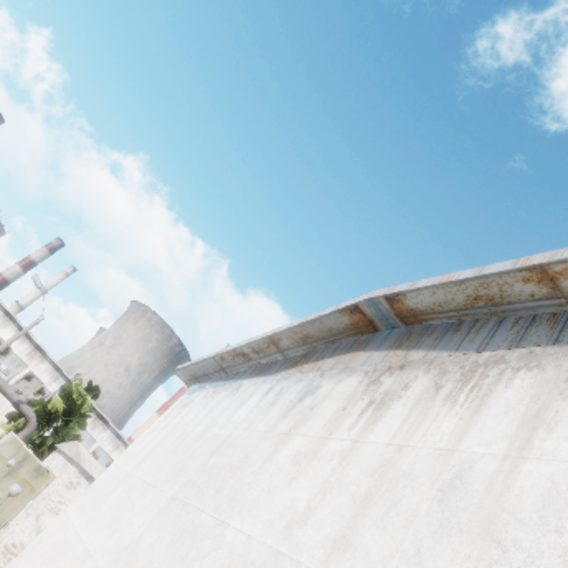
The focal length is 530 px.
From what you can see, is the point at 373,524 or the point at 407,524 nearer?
the point at 407,524

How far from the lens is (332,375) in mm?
8185

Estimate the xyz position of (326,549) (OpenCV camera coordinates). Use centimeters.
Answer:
(40, 233, 488)

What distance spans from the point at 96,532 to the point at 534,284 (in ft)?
28.3

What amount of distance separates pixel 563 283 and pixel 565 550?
2.59m

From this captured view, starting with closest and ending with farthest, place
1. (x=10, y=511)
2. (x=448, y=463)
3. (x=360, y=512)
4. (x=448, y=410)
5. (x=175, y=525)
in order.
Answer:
(x=448, y=463) → (x=360, y=512) → (x=448, y=410) → (x=175, y=525) → (x=10, y=511)

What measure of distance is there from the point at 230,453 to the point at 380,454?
3.64 metres

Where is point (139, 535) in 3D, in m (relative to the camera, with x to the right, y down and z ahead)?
(-2.11, 3.71, 8.33)

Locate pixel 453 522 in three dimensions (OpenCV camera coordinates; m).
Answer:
(1.28, 1.77, 4.04)

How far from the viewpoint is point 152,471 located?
34.9 ft

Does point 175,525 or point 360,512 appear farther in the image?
point 175,525

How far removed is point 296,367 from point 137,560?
3.81 meters

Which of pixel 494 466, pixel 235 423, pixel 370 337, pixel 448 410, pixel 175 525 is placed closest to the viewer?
pixel 494 466

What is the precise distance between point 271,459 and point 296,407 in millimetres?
1106

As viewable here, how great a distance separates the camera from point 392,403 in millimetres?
6168

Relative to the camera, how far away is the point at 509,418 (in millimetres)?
4516

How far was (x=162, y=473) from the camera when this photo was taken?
10.1m

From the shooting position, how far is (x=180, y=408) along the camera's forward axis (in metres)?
13.5

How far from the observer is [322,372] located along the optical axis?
28.2 ft

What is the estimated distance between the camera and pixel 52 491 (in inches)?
907

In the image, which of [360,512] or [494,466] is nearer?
[494,466]

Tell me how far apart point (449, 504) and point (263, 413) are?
16.5 ft

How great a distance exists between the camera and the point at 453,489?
4.32m
